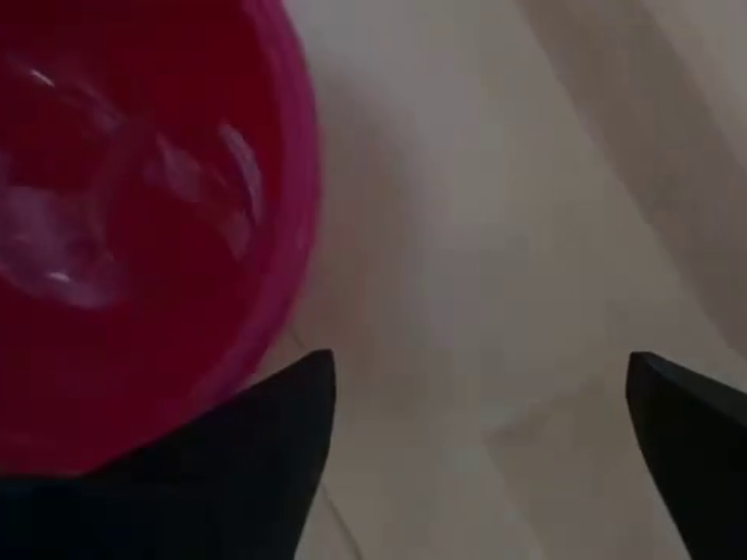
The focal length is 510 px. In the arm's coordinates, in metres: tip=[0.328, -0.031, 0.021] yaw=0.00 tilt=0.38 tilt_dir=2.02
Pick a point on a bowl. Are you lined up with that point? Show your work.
Bowl: at (87, 234)
Where the gripper would land: (490, 347)
Gap right in the picture ≈ -0.104 m
Gap up in the picture ≈ 0.030 m
Picture right, in the arm's axes = (cos(yaw), sin(yaw)) = (cos(0.00), sin(0.00)) = (1.000, 0.000)
Picture up, in the arm's axes = (-sin(yaw), cos(yaw)) = (0.000, 1.000)
Move = gap right × picture right + gap up × picture up = -0.104 × (1.000, 0.000) + 0.030 × (0.000, 1.000) = (-0.104, 0.030) m
Goal = tip + move = (0.328, -0.031) + (-0.104, 0.030) = (0.224, -0.001) m
Length of the move = √((-0.104)² + 0.030²) = 0.108 m
Lined up (within 0.02 m)? 0.108 ≥ 0.02, so no
